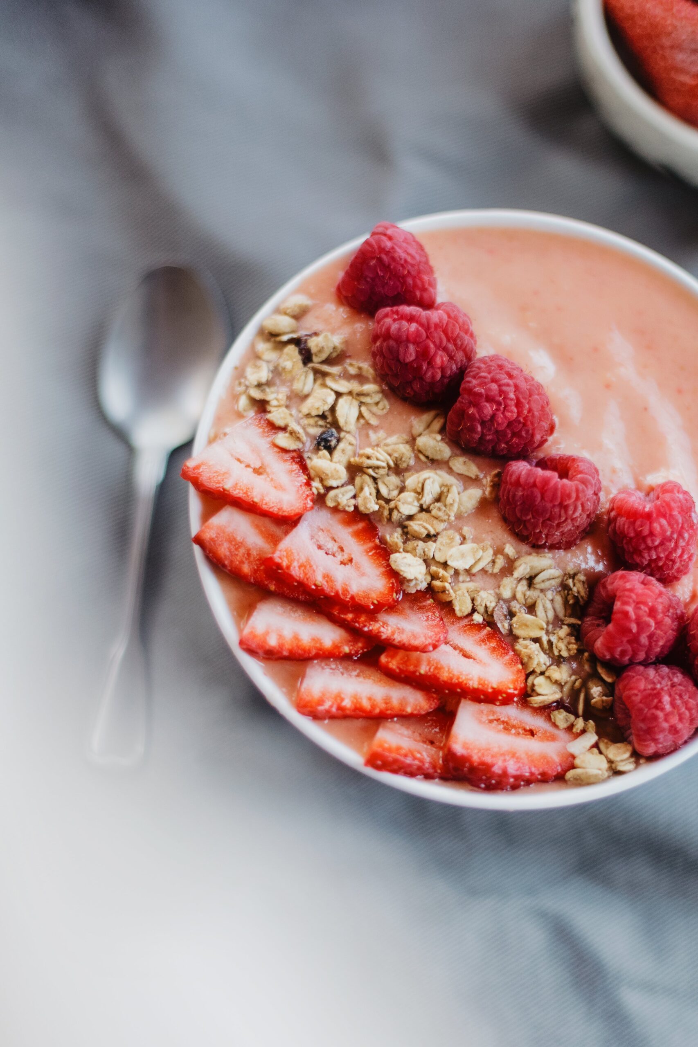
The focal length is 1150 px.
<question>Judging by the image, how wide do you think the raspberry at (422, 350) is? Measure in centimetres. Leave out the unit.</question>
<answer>2.1</answer>
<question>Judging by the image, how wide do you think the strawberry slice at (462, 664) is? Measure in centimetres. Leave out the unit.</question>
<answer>1.7</answer>
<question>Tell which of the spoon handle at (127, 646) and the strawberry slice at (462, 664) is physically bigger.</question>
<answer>spoon handle</answer>
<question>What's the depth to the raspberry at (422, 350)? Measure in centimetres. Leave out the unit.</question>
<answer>24.9</answer>
